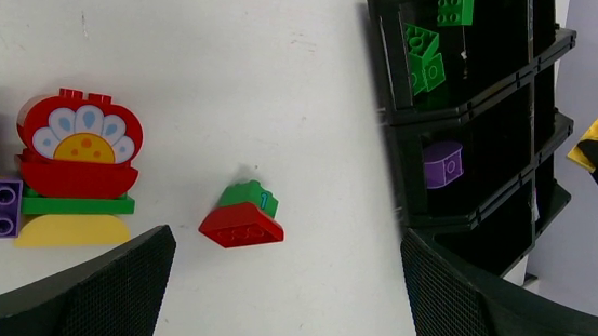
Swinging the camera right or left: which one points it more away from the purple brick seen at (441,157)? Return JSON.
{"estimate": "left"}
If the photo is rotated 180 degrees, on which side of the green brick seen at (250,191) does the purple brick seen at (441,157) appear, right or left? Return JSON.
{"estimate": "left"}
